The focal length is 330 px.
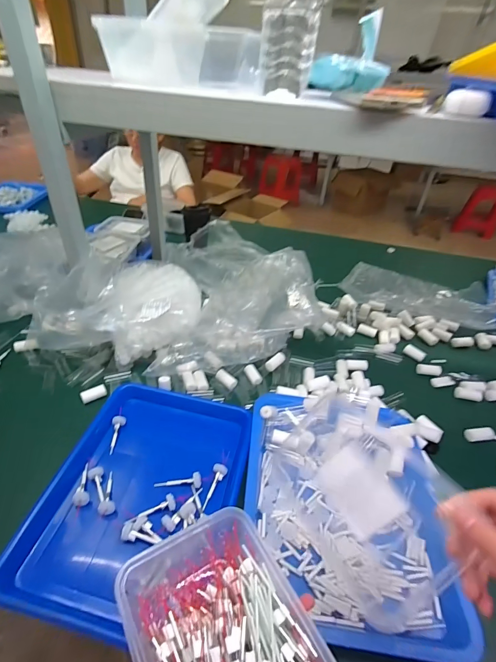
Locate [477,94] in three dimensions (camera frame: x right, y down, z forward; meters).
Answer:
(0.261, -0.268, 0.415)

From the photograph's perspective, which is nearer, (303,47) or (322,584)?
(322,584)

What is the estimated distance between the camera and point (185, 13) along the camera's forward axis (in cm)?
48.9

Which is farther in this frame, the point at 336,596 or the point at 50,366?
the point at 50,366

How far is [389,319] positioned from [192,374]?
19.81 inches

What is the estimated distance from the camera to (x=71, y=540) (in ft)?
1.356

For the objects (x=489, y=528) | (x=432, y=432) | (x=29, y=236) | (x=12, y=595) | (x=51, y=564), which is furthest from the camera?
(x=29, y=236)

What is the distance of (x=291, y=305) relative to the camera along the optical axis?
0.650 meters

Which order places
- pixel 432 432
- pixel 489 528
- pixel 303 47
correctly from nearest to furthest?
pixel 489 528, pixel 303 47, pixel 432 432

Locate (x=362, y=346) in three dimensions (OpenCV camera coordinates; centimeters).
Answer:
(25.7, 3.9, 77.3)

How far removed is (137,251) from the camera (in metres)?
0.985

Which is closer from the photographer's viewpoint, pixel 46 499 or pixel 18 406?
pixel 46 499

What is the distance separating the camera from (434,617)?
37.7 cm

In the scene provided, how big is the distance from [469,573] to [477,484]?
0.372 m

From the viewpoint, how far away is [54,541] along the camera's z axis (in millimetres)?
401

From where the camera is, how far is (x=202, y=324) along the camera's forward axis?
0.711 m

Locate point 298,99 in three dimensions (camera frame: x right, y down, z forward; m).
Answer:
(0.068, -0.320, 0.491)

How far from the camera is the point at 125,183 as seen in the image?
1.702 m

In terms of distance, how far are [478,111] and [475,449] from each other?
50.1cm

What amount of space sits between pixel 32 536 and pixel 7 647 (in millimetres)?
566

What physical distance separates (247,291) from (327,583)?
0.559 metres

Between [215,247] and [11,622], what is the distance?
1107 mm

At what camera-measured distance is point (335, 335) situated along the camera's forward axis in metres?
0.785
